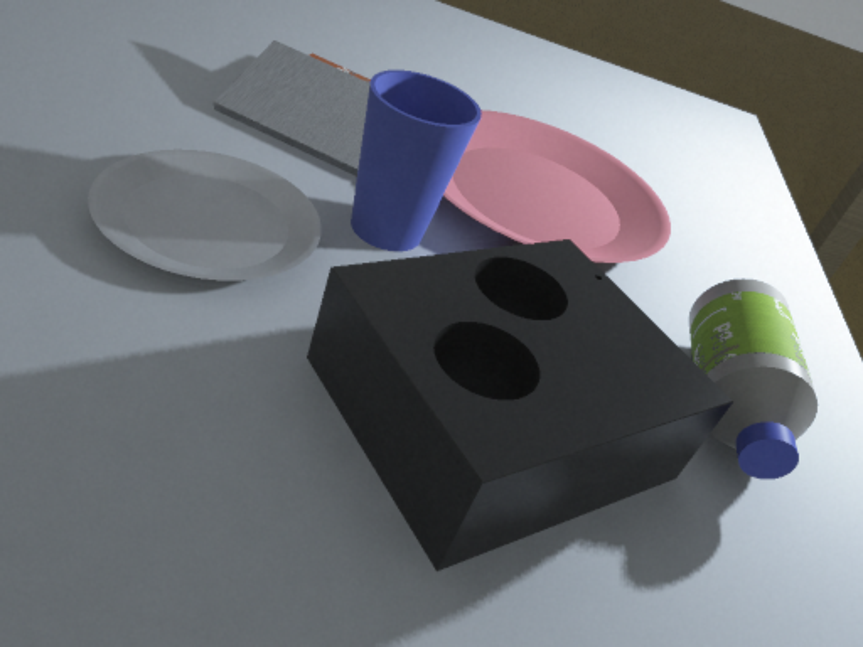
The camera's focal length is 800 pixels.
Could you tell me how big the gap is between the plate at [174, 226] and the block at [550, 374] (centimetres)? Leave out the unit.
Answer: 6
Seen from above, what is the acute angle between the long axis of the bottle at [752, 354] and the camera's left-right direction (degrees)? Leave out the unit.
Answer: 79
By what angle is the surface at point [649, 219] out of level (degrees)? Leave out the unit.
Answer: 26
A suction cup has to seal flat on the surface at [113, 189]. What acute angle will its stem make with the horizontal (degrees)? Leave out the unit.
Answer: 66
